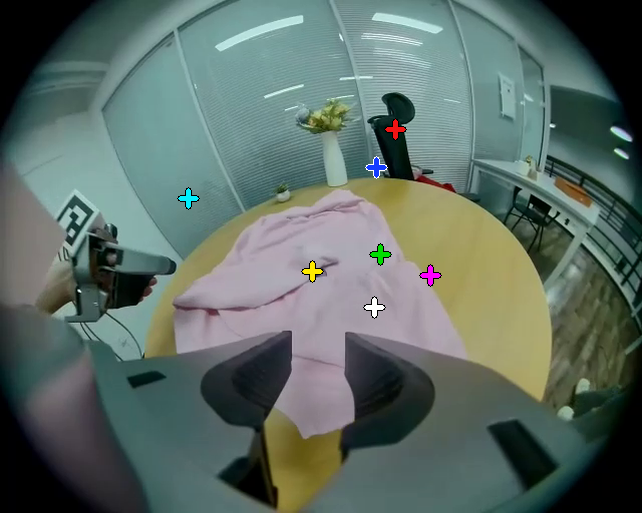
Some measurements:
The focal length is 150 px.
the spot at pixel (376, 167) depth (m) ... 1.012
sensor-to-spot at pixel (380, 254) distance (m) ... 0.241
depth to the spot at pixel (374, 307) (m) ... 0.174
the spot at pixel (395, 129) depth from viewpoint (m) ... 0.494
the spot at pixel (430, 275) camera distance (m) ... 0.193
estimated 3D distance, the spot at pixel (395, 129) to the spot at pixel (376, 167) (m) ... 0.550
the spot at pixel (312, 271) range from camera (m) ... 0.253
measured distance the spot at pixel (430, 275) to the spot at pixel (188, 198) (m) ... 1.592
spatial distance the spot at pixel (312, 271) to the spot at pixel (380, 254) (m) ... 0.117
